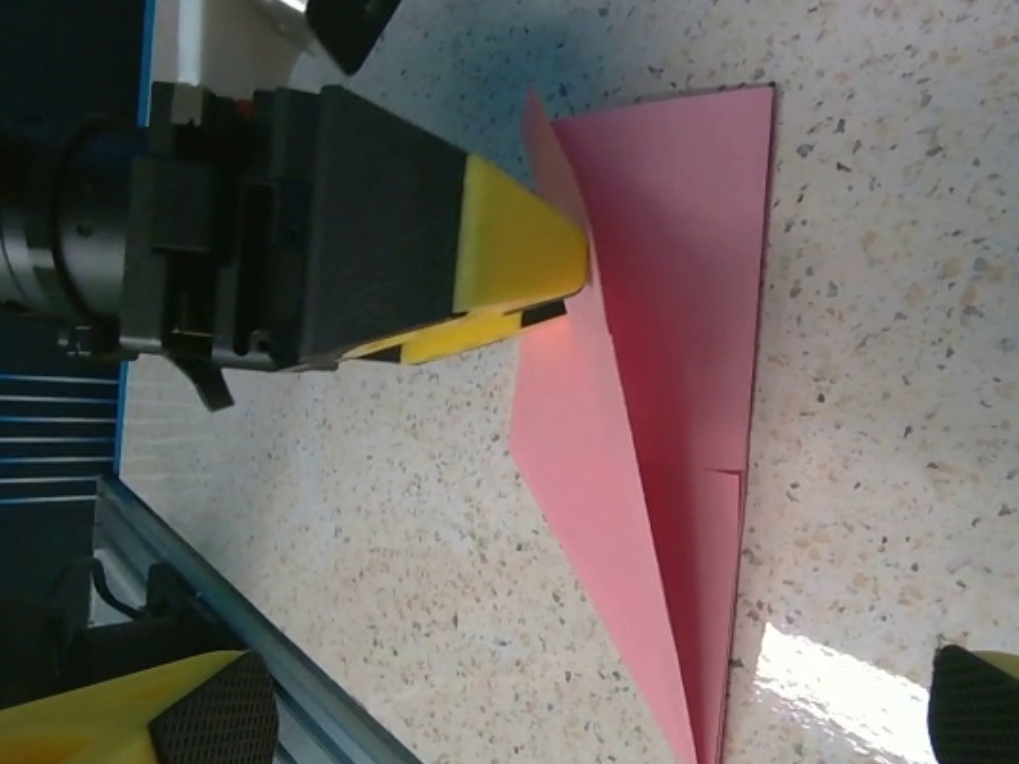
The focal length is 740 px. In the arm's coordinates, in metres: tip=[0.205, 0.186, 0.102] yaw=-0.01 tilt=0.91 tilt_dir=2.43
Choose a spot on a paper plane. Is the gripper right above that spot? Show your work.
Paper plane: pixel (675, 294)
Going straight down, the gripper lands at: (910, 593)
Offset right in the image ~ -0.062 m
Offset up in the image ~ 0.076 m
Image right, in the arm's axes = (cos(yaw), sin(yaw)) = (cos(-0.01), sin(-0.01)) = (1.000, -0.010)
Image up, in the arm's axes = (-sin(yaw), cos(yaw)) = (0.010, 1.000)
Move = offset right * image right + offset up * image up = -0.062 * (1.000, -0.010) + 0.076 * (0.010, 1.000) = (-0.061, 0.077) m
New position = tip + move = (0.205, 0.186) + (-0.061, 0.077) = (0.144, 0.263) m
Length of the move = sqrt((-0.061)**2 + 0.077**2) = 0.098 m
Lined up (within 0.02 m)? 0.098 >= 0.02, so no
